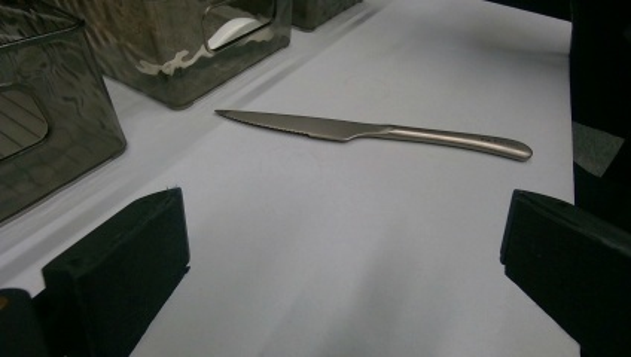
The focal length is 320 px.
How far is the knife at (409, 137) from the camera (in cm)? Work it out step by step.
True size ≈ 22.4 cm
Edge pixels: (226, 118), (532, 151)
Size in pixels = √((532 - 226)² + (151 - 118)²) = 308 px
Distance from the camera = focal length · true size / size in pixels = 320 · 22.4 / 308 = 23.3 cm
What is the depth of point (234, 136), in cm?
22.2
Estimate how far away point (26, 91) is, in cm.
14.1
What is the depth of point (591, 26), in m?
0.33
